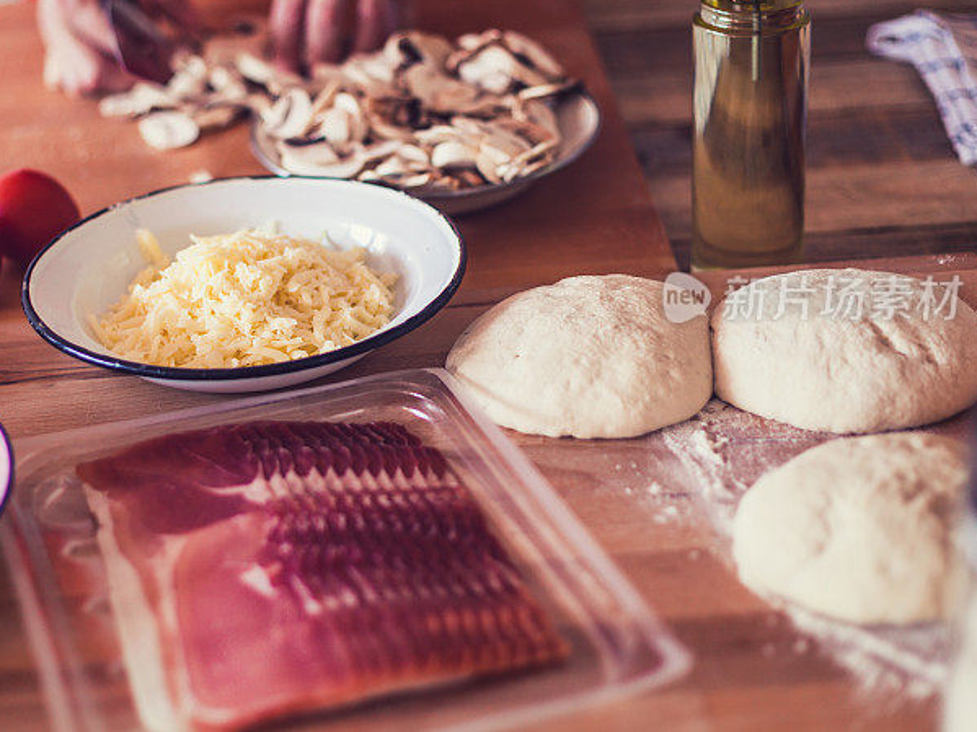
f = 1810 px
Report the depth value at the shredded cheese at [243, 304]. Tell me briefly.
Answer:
About 0.851 meters from the camera.
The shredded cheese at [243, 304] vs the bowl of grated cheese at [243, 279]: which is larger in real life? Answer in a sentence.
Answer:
That's the bowl of grated cheese.
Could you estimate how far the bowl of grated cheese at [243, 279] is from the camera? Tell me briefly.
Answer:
About 0.863 meters.
